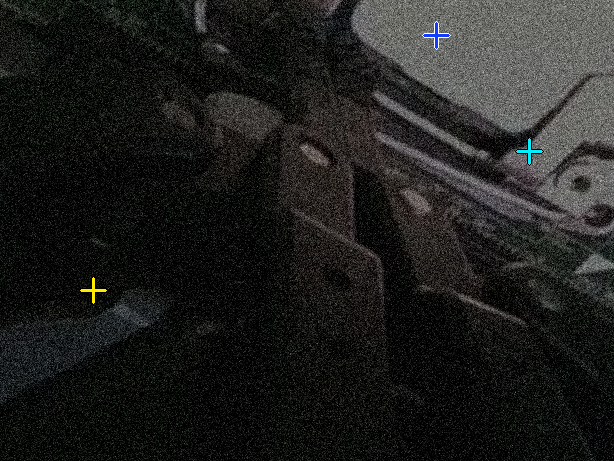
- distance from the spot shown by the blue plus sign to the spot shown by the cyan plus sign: 2.9 cm.
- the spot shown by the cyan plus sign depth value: 16.3 cm.
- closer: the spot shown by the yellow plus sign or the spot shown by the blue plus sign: The spot shown by the yellow plus sign.
